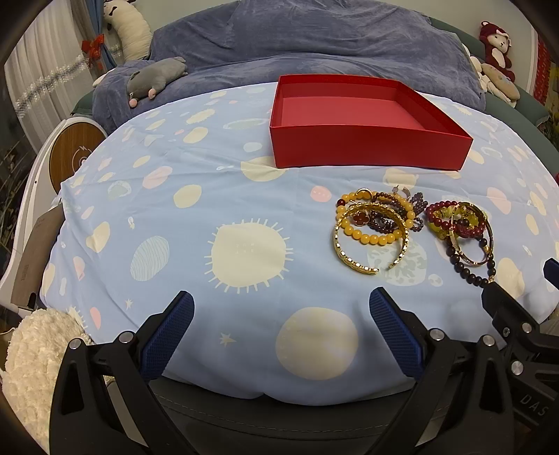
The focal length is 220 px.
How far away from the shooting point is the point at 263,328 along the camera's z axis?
126 mm

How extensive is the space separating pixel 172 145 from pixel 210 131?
0.067m

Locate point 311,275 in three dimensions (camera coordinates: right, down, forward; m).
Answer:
(0.022, 0.034, 0.146)

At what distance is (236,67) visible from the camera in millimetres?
906

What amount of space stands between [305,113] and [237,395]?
357mm

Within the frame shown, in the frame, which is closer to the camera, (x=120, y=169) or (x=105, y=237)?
(x=105, y=237)

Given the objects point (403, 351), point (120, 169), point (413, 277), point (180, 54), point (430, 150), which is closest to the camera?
point (403, 351)

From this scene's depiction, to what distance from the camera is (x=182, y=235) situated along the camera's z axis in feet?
0.596

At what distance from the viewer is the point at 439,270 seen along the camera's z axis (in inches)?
5.23

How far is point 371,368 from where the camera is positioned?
10.1 cm

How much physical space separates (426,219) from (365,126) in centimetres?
10.3

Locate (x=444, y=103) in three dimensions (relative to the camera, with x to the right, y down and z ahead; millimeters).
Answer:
(416, -312, 355)

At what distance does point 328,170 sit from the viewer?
21.1 cm

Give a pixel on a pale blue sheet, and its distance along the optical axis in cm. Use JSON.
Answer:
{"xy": [217, 196], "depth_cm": 20.7}

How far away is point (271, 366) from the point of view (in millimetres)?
110

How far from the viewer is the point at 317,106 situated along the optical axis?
1.061ft

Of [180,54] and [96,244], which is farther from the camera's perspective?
[180,54]

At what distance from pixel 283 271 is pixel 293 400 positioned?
9.0 centimetres
